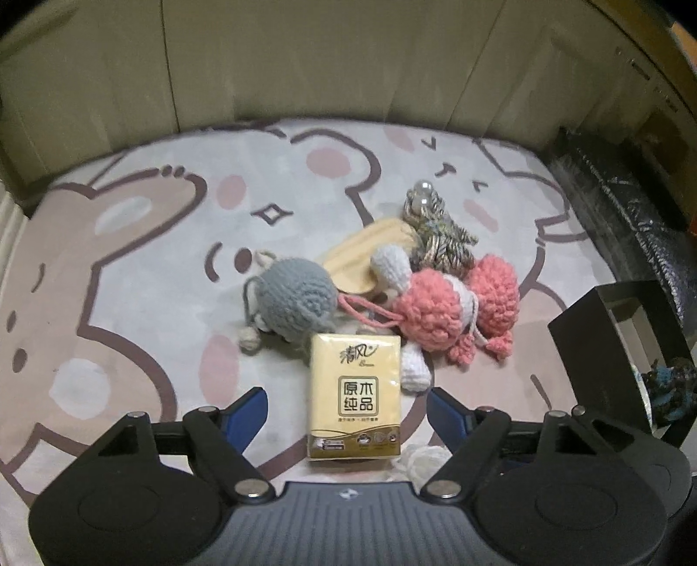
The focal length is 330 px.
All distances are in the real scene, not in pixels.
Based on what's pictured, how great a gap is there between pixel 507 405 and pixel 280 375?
0.608 feet

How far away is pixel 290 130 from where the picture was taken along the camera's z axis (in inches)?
12.96

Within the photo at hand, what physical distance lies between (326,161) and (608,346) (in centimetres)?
33.4

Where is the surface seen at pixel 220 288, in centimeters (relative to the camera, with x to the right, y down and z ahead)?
(-9.4, -1.9, 22.6)

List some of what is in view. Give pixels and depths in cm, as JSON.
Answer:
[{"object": "black box", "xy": [609, 348], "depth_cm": 21.9}, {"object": "gray knitted ball", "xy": [294, 301], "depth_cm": 18.3}, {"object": "yellow tissue pack", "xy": [354, 399], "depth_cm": 18.0}, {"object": "mat", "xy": [143, 279], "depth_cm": 21.1}]

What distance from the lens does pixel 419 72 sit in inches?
12.94

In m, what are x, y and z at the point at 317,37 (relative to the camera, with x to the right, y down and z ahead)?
(-0.034, -0.300, 0.254)

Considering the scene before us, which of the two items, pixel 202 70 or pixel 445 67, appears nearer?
pixel 202 70

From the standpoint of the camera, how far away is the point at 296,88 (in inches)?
12.35

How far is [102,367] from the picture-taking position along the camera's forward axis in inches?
6.87

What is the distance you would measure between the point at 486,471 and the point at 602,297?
0.262 metres

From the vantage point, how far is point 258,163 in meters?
0.295

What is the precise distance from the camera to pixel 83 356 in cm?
17.3

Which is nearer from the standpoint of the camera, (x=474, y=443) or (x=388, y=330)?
(x=474, y=443)

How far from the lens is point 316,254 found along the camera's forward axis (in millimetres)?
262

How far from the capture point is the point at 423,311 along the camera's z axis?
208mm

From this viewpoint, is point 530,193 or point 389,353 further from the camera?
point 530,193

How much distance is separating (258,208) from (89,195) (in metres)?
0.182
